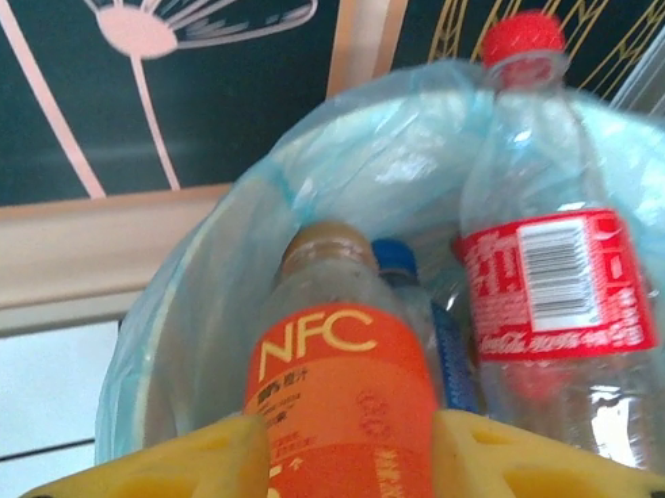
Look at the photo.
greater camera distance (the red-label bottle at <557, 292>, the surface at <248, 486>): the red-label bottle at <557, 292>
sensor-to-surface at <140, 133> distance: 35.4 cm
sensor-to-orange bottle at <335, 360> distance: 14.3 cm
